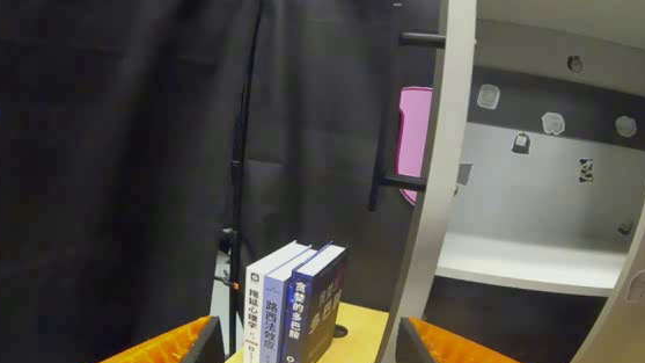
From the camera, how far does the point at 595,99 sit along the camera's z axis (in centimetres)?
54.3

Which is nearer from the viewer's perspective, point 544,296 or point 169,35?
point 169,35

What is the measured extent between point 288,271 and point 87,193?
0.347 metres

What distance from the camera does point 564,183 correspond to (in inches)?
23.30

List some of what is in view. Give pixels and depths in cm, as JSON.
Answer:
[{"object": "grey cabinet", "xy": [561, 42], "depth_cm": 54.6}]

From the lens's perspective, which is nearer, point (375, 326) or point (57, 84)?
point (57, 84)

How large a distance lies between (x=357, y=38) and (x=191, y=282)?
26.29 inches

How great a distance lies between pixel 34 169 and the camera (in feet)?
1.345

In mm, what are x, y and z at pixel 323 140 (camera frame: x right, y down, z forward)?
(3, -94, 755)

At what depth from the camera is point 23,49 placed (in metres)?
0.339

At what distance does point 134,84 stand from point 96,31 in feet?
0.374

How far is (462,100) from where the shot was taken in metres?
0.167

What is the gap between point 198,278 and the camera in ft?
2.418

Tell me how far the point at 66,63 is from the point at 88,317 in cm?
49.9

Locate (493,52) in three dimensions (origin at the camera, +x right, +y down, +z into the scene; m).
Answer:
(0.323, -0.269, 0.603)

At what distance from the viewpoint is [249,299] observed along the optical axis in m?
0.553

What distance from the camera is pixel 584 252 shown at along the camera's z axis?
49.2cm

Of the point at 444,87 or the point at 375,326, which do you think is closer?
the point at 444,87
